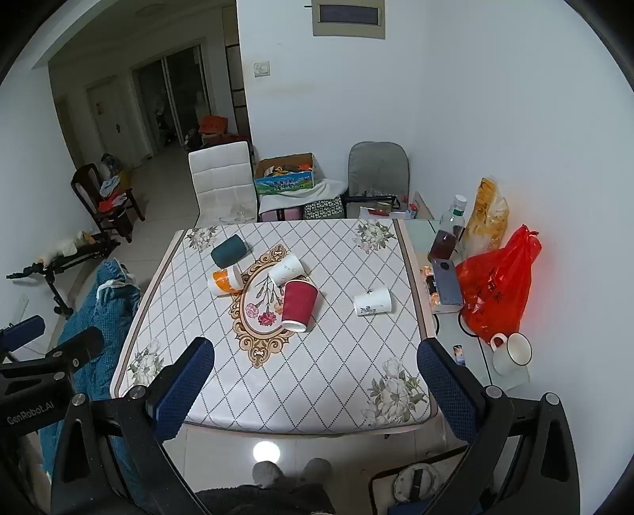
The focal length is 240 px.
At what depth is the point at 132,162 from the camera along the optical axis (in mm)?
3513

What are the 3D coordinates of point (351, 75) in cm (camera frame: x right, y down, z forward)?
(20.4, -108.8, 104.7)

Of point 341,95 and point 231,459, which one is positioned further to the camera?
point 341,95

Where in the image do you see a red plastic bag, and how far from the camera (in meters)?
[495,291], 0.497 meters

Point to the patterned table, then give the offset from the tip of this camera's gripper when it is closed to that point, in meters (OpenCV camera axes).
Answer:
[277, 380], offset (-0.089, 0.227, 0.400)

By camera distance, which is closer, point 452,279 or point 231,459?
point 452,279

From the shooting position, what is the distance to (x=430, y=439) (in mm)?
929

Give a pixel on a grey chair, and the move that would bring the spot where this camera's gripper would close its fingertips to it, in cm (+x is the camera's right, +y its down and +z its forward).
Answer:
(379,170), offset (40.2, -66.1, 130.1)

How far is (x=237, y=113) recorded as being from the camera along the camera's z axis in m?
3.397

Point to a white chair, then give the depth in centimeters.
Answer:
(222, 182), 141.6 centimeters

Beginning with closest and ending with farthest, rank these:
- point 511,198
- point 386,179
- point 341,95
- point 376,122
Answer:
point 511,198, point 341,95, point 376,122, point 386,179

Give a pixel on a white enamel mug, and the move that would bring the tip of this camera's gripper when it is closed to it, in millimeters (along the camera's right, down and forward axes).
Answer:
(511, 353), offset (496, 176, 313)

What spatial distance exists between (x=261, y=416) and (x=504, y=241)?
83.5 centimetres

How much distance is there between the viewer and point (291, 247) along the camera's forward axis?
82.1 centimetres

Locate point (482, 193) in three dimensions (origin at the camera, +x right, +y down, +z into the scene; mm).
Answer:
(503, -227, 583)

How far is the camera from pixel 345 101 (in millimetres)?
1179

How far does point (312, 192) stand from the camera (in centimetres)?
138.5

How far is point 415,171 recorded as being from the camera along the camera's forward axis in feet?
4.416

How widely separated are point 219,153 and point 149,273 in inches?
48.78

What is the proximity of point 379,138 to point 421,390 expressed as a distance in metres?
1.401

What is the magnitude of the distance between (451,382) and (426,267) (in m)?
0.670

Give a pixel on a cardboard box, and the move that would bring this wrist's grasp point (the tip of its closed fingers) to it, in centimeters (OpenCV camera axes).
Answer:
(285, 176), offset (-17.0, -56.3, 119.2)

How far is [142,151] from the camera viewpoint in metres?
3.618
